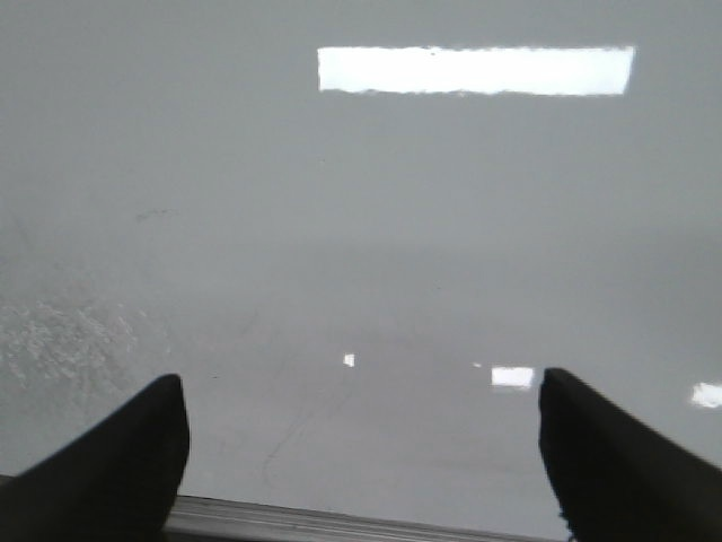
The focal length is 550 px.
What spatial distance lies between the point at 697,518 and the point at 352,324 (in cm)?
26.2

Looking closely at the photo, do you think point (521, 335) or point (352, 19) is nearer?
point (521, 335)

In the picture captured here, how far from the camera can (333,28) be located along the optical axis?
338 mm

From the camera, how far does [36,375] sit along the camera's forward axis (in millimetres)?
344

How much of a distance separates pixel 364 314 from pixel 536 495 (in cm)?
13.7

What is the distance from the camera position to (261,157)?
0.34 metres

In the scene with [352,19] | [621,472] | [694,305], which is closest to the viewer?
[621,472]

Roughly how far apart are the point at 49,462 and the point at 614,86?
331 millimetres

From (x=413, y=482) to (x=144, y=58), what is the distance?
0.995 feet

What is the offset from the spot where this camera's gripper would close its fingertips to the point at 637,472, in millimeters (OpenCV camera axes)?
(39, -1, -36)

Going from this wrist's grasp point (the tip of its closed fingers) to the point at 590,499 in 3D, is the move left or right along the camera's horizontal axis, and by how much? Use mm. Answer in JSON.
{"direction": "right", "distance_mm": 38}

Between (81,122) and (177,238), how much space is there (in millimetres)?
97

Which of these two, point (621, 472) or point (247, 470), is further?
point (247, 470)

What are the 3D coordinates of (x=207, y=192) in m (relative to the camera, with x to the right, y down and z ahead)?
(-0.098, -0.041, 0.341)

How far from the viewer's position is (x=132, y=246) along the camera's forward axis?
1.126ft

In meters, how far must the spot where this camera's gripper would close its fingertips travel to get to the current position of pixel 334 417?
0.21

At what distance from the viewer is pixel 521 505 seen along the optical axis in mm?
307

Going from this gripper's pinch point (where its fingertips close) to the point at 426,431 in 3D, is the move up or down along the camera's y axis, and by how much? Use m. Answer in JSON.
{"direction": "down", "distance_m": 0.066}

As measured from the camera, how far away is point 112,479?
8.5 centimetres

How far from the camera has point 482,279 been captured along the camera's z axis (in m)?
0.32

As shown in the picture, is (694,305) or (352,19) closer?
(694,305)

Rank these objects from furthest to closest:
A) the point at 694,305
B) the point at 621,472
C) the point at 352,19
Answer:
the point at 352,19 > the point at 694,305 > the point at 621,472

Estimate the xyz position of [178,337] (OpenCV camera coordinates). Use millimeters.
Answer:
(-113, 47, 336)

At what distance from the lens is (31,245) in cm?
35.0

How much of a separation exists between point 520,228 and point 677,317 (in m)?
0.10

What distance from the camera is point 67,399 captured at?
0.34 metres

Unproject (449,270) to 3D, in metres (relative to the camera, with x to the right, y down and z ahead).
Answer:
(0.049, 0.007, 0.322)
